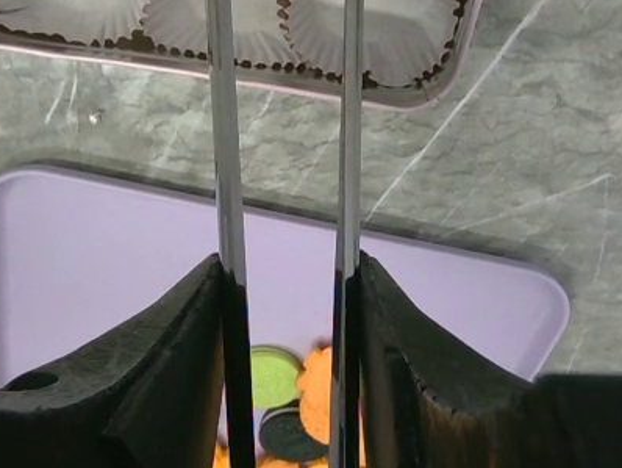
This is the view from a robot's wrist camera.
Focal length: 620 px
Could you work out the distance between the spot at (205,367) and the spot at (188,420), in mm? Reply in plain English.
Around 14 mm, point to point.

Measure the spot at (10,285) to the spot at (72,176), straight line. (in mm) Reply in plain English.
About 90 mm apart.

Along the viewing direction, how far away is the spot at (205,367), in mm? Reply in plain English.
About 110 mm.

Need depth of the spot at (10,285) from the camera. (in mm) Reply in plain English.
The depth is 337 mm.

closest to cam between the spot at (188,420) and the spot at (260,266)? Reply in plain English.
Should be the spot at (188,420).

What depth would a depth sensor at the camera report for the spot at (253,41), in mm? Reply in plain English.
The camera is 243 mm from the spot at (253,41).

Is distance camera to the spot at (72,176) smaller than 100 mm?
No.

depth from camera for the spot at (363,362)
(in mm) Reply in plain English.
The depth is 119 mm.

